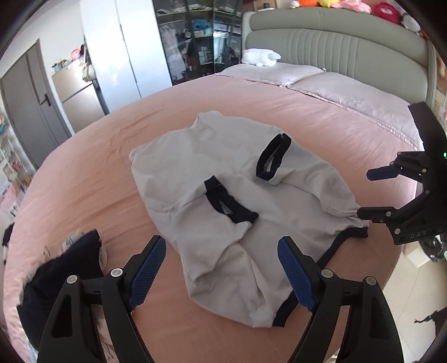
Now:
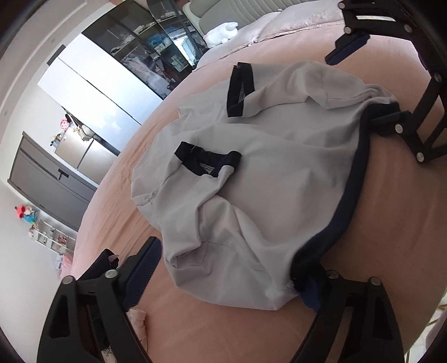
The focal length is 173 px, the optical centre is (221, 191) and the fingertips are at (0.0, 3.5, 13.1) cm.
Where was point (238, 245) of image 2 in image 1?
[246, 282]
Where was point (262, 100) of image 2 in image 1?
[285, 177]
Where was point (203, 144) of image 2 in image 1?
[228, 187]
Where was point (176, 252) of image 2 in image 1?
[199, 274]
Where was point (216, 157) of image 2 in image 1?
[238, 205]
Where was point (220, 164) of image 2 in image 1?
[241, 215]
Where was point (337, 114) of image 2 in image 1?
[327, 217]
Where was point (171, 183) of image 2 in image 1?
[192, 206]
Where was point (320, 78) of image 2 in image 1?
[331, 186]
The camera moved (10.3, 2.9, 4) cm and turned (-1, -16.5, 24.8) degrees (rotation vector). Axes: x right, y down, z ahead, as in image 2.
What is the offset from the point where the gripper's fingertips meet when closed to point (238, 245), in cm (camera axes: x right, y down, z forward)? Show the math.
In image 1: (246, 282)
Lens distortion: too large to triangulate
Depth by eye ~ 12.9 cm
Right of the camera ~ 1.3 cm
Down from the camera ~ 4.3 cm
From the fingertips = (right, down, depth) - fingertips = (1.3, 4.3, 12.9) - (0.0, 3.5, 13.1) = (1.3, 0.8, -0.2) cm
Between the fingers? yes
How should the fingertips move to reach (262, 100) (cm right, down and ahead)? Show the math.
In image 1: (285, 177)
Lens distortion: significant, but it mostly cancels in the depth
Without the rotation = (285, 177) rotated by (1, 16.5, -24.8) degrees = (333, 130)
Parallax in x = 333 - 262 = 71 px
Pixels from centre = 333 - 221 = 112 px
Depth = (focal length * move right - pixels from centre * move ahead) / parallax = (173 * 10.3 - 112 * 4) / 71 = (1781.9 - 448) / 71 = 1333.9 / 71 = 18.8 cm
Right of the camera ~ 5.0 cm
Down from the camera ~ -11.2 cm
From the fingertips = (right, down, depth) - fingertips = (5.0, -11.2, 18.8) - (0.0, 3.5, 13.1) = (5.0, -14.7, 5.7) cm
Between the fingers? no
